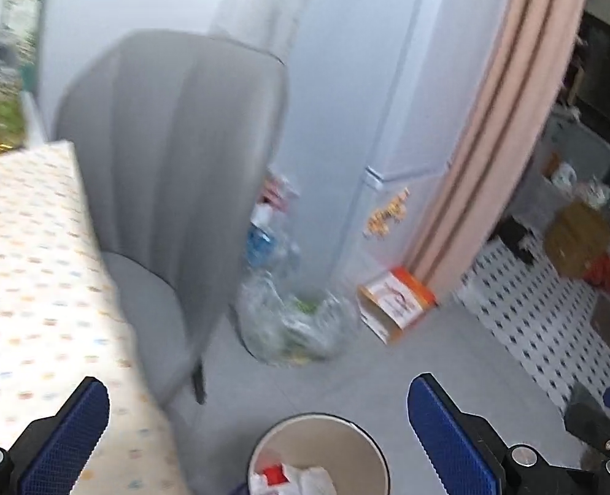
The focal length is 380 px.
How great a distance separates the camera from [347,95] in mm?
961

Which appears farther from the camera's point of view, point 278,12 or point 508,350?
point 508,350

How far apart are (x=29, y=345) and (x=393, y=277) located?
1325 mm

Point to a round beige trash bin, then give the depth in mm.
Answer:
[351,442], 606 mm

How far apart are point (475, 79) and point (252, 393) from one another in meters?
1.185

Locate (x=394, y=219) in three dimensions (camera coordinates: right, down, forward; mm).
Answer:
(289, -90, 1186)

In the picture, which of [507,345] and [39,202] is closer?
[39,202]

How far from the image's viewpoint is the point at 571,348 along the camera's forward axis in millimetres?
1592

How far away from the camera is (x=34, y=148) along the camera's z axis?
450 mm

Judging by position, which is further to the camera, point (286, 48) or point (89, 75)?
point (286, 48)

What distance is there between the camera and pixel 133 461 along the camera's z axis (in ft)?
0.680

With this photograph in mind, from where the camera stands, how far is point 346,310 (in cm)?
103.9

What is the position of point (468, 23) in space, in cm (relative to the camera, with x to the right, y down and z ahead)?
(44.8, -59.0, 80.1)

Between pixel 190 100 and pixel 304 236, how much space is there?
2.435 feet

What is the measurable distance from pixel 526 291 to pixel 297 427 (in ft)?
5.797

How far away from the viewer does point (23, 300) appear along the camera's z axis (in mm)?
272

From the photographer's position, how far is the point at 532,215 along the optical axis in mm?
2538

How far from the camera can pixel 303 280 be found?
3.914ft
